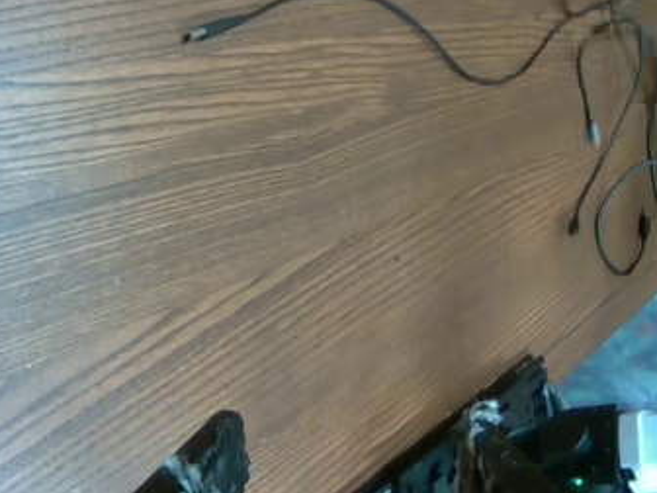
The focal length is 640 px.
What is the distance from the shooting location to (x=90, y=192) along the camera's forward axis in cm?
40.0

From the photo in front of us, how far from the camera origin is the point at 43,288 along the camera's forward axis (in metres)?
0.383

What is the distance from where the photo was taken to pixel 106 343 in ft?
1.336

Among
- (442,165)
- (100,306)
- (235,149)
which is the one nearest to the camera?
(100,306)

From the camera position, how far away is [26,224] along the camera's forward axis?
0.377m

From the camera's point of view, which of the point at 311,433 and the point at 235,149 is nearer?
the point at 235,149

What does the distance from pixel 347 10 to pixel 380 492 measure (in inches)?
16.00

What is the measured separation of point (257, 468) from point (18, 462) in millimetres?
166

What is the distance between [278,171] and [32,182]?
17.5 centimetres

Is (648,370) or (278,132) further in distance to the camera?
(648,370)

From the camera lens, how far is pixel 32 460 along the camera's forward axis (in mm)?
380

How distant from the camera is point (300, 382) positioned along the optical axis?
502 mm

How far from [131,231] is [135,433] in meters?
0.130

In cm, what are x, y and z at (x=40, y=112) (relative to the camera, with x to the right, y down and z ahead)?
(-17.0, -7.9, 38.0)

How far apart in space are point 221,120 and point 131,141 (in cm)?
6.9

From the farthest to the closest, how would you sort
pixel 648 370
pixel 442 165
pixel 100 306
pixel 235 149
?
pixel 648 370 → pixel 442 165 → pixel 235 149 → pixel 100 306

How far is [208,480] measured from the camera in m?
0.075

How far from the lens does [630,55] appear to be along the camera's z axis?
2.839ft

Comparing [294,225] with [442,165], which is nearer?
[294,225]

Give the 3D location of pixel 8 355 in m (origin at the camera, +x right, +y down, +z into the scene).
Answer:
(-0.181, 0.061, 0.372)

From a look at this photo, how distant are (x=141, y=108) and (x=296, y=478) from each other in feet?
0.978

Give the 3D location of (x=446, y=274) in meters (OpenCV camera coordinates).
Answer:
(0.115, 0.027, 0.613)

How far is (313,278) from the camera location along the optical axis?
1.672 feet
